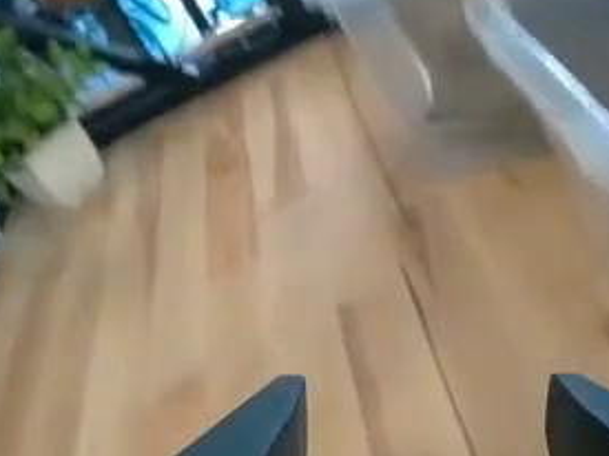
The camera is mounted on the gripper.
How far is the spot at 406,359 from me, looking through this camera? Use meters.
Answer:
About 0.367 m from the camera.
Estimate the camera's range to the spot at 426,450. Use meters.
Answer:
0.318 m, roughly.
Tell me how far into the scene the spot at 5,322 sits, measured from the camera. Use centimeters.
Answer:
60.6 cm, roughly.
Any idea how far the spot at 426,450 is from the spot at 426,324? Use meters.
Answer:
Around 0.080 m, point to point.
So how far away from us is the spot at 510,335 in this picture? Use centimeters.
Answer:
Roughly 34.5 cm.
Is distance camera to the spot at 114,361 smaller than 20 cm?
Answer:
no
